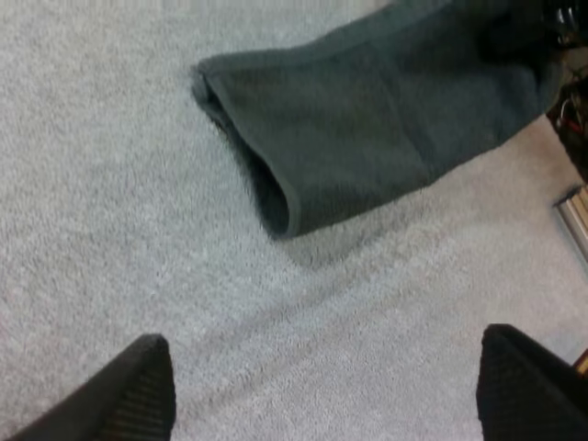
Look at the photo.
[INFO] the spot at 491,401 camera depth: 0.098m
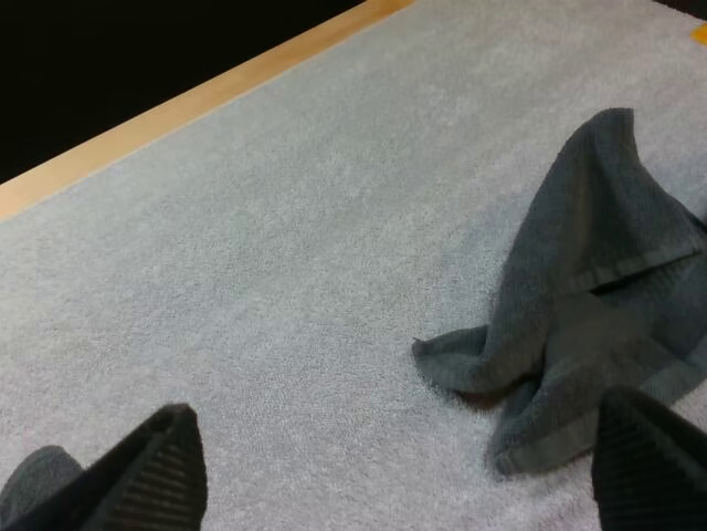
[INFO] the spot at 297,352 camera depth: 0.479m
